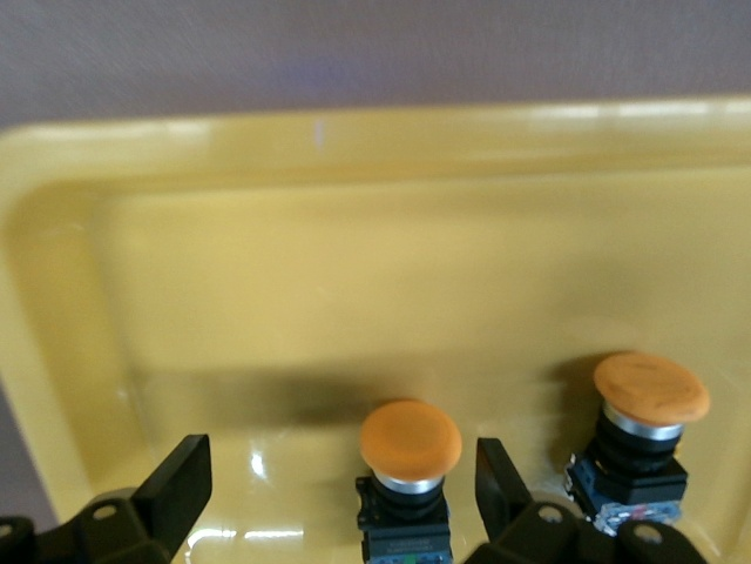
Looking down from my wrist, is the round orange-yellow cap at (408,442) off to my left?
No

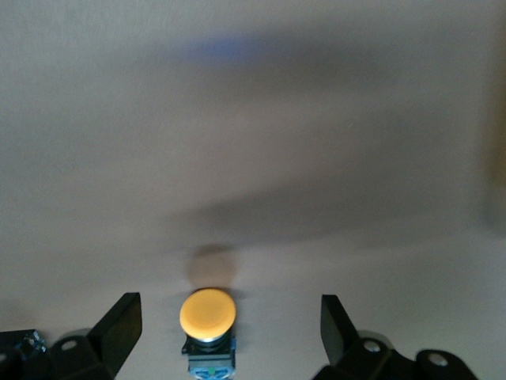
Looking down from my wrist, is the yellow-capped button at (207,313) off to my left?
Yes

